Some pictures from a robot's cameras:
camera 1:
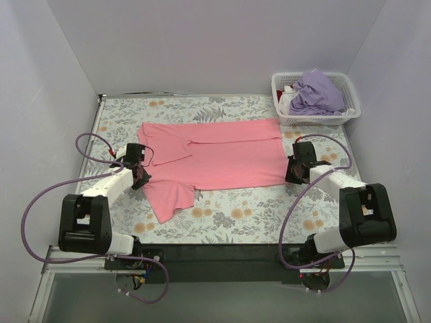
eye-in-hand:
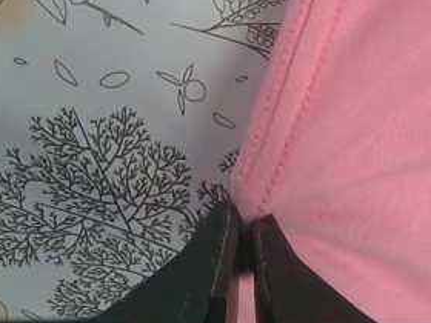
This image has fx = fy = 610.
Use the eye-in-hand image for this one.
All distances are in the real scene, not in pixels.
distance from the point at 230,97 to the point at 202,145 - 1.5 centimeters
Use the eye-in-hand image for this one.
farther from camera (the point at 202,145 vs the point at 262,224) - The point at 202,145
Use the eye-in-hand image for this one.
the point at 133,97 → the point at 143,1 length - 2.4 centimeters
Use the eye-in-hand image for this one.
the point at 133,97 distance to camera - 15.3 centimeters
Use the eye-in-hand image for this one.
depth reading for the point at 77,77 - 15.1 centimeters
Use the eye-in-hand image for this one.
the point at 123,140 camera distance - 15.7 centimeters
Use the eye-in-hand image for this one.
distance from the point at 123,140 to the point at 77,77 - 2.0 centimeters
